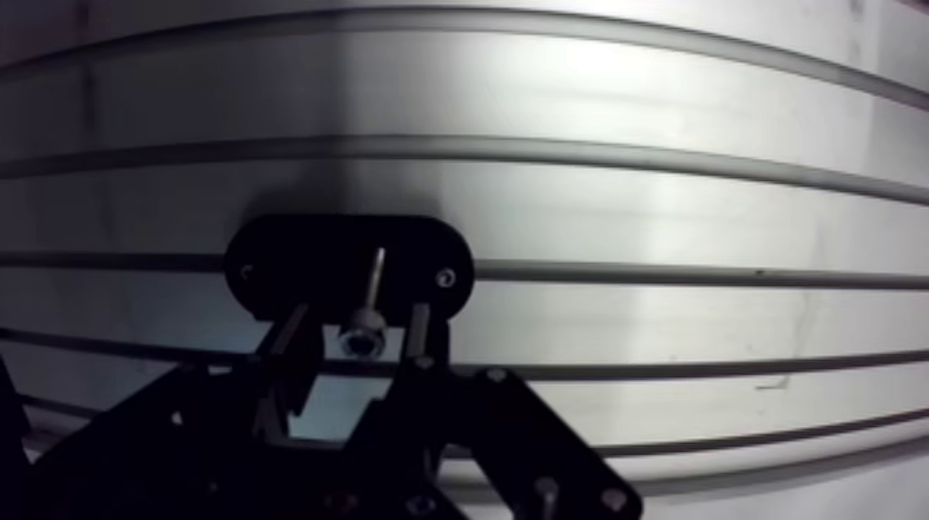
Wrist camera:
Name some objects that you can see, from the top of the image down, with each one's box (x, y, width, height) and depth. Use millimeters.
black oval plate: [224, 214, 250, 112]; 206 mm
silver metal bolt: [339, 248, 47, 112]; 172 mm
silver metal bolt: [435, 268, 21, 21]; 209 mm

